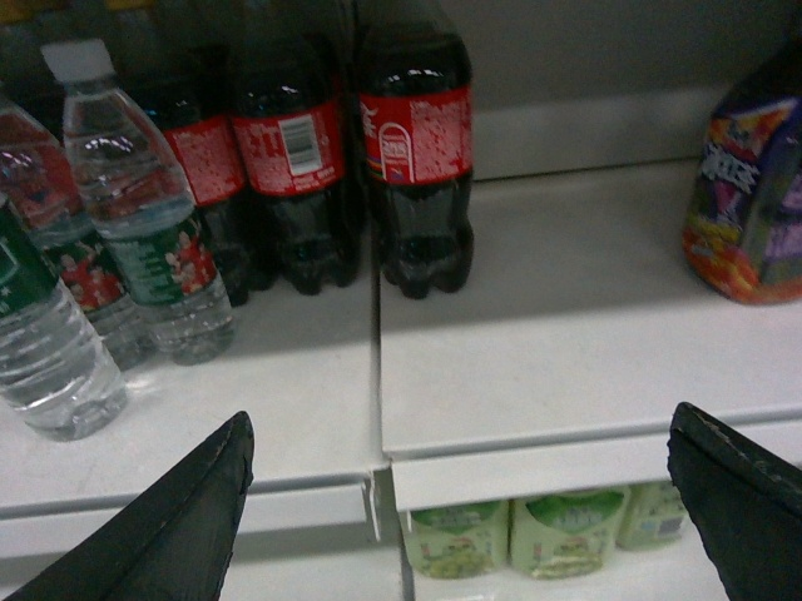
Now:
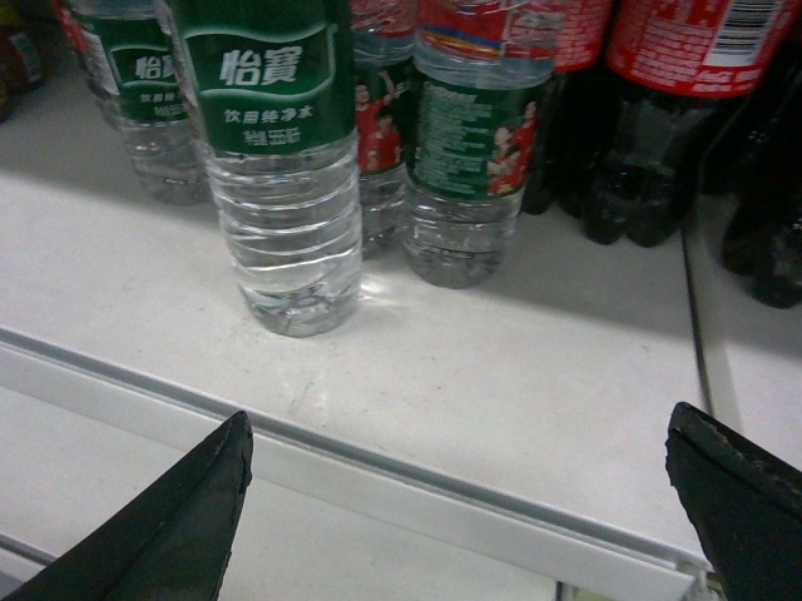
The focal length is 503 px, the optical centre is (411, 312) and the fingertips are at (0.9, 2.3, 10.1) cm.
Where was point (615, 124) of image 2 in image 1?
[277, 219]
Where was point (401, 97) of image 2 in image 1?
[102, 252]
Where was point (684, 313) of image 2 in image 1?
[366, 323]
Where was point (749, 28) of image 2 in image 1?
[304, 150]
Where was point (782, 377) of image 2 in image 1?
[414, 343]
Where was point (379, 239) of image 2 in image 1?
[140, 347]
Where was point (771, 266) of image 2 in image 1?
[404, 276]
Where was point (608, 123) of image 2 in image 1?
[271, 220]
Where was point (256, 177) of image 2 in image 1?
out of view
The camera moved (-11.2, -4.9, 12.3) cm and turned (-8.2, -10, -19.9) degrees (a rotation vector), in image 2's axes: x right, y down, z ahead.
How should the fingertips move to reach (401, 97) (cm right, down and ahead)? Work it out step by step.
In image 1: (102, 252)
Lens distortion: small
Without the rotation = (102, 252) rotated by (8.2, 10, 19.9) degrees = (249, 102)
Shift in x = 249 - 401 = -152 px
Pixels from centre = 249 - 411 = -162 px
Depth = (focal length · move right - pixels from centre · move ahead) / shift = (503 · (-11.2) - (-162) · 12.3) / (-152) = (-5633.6 - (-1992.6)) / (-152) = -3641 / (-152) = 24.0 cm
Right of the camera = (x - centre x) · depth / focal length = (401 - 411) · 24.0 / 503 = -0.5 cm
Down from the camera = (y - centre y) · depth / focal length = (97 - 312) · 24.0 / 503 = -10.3 cm
From the fingertips = (right, down, depth) - fingertips = (-0.5, -10.3, 24.0) - (0.9, 2.3, 10.1) = (-1.4, -12.6, 13.9) cm
Between the fingers? no
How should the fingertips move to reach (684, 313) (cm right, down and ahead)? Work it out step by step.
In image 1: (366, 323)
Lens distortion: small
Without the rotation = (366, 323) rotated by (8.2, 10, 19.9) degrees = (464, 251)
Shift in x = 464 - 684 = -220 px
Pixels from centre = 464 - 411 = 53 px
Depth = (focal length · move right - pixels from centre · move ahead) / shift = (503 · (-11.2) - 53 · 12.3) / (-220) = (-5633.6 - 651.9) / (-220) = -6285.5 / (-220) = 28.6 cm
Right of the camera = (x - centre x) · depth / focal length = (684 - 411) · 28.6 / 503 = 15.5 cm
Down from the camera = (y - centre y) · depth / focal length = (313 - 312) · 28.6 / 503 = 0.1 cm
From the fingertips = (right, down, depth) - fingertips = (15.5, 0.1, 28.6) - (0.9, 2.3, 10.1) = (14.6, -2.2, 18.5) cm
Between the fingers? no
